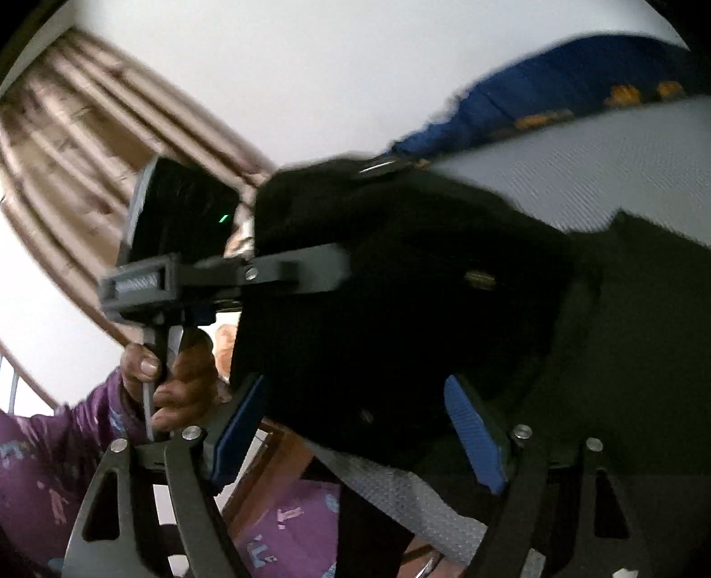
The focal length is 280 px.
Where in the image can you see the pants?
[403,302]

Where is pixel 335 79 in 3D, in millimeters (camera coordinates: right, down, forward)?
(-51, -551, 575)

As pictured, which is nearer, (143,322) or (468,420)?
(468,420)

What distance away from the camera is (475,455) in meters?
0.076

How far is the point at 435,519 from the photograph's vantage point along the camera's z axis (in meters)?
0.140

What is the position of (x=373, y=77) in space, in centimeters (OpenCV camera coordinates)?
(4.4, -51.2, 52.6)

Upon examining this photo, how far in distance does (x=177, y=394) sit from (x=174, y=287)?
86mm

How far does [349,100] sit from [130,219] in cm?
69.1

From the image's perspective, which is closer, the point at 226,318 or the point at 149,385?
the point at 149,385

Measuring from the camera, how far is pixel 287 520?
0.224 metres

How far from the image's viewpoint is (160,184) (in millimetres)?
133

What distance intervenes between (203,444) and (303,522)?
0.248 metres

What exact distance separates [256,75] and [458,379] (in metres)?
0.965

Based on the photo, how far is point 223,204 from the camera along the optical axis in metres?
0.181

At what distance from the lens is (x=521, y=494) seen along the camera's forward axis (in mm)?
43

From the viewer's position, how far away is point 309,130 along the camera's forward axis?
2.636 ft

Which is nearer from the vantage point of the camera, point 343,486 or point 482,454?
point 482,454

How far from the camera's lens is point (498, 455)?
6.0 centimetres
